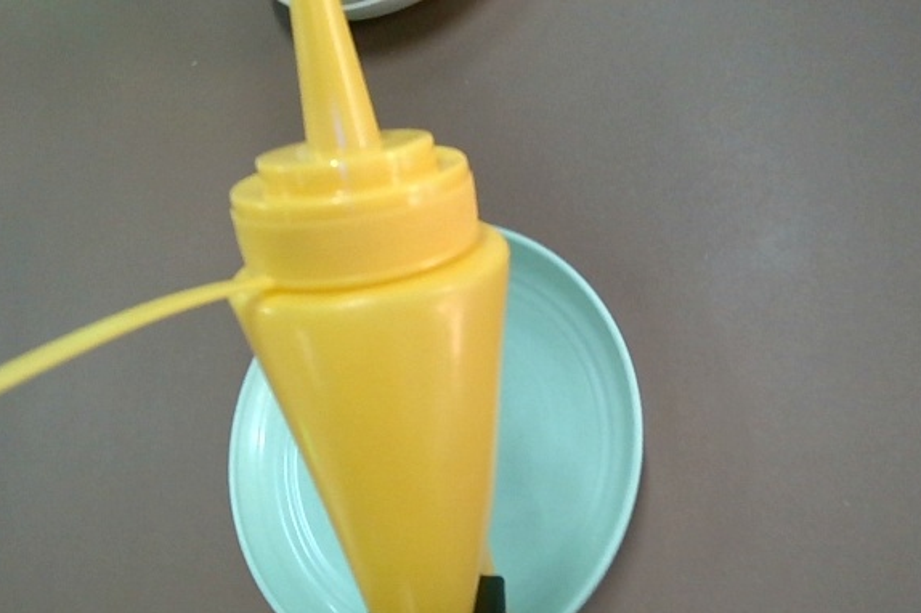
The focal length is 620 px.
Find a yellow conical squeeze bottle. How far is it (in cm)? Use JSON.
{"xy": [374, 332], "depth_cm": 8.8}
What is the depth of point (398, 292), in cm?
8.8
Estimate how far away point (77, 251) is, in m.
0.42
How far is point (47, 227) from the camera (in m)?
0.44
